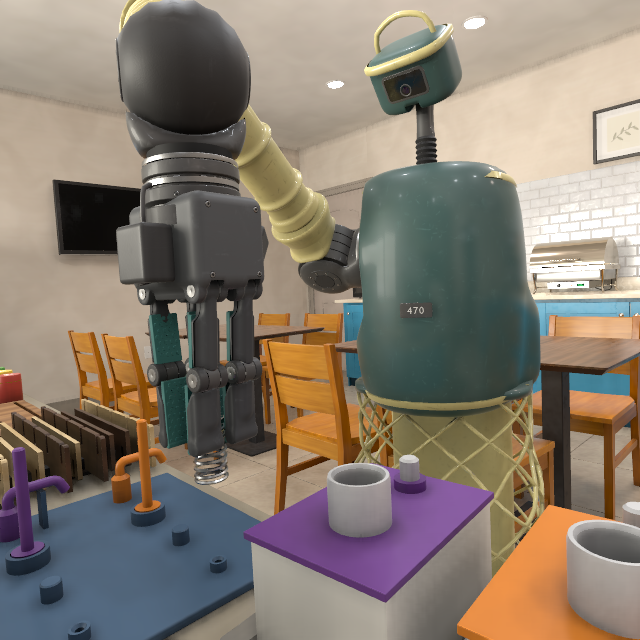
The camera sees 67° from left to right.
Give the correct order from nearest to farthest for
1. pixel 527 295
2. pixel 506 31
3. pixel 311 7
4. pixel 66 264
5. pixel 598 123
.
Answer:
pixel 527 295 → pixel 311 7 → pixel 506 31 → pixel 598 123 → pixel 66 264

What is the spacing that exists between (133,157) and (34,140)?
853 millimetres

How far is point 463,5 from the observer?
10.144 ft

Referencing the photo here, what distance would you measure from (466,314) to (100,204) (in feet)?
14.041

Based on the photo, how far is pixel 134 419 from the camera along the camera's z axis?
0.698m

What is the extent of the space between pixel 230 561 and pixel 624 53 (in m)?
4.476

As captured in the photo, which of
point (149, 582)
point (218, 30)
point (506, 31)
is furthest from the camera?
point (506, 31)

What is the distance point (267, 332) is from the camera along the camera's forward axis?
3.137 metres

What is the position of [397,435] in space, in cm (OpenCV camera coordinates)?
(19.8, 29.5, 123.5)

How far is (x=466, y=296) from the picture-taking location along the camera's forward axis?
34.85 inches

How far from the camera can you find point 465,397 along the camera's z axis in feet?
3.012

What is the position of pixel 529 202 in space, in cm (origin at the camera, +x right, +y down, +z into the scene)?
(179.6, -100.7, 414.3)

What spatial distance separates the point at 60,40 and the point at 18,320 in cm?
219.0

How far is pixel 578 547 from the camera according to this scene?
17.9 cm

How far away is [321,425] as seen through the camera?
6.852ft

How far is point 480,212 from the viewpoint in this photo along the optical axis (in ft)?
2.924

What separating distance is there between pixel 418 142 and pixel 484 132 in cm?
385.1

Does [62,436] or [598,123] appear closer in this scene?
[62,436]

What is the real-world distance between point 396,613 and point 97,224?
15.517 ft

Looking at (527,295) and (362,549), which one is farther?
(527,295)

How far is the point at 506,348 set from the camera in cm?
93.2

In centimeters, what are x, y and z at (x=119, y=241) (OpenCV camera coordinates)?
(-12.4, -4.8, 29.8)

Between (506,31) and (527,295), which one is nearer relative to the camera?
(527,295)
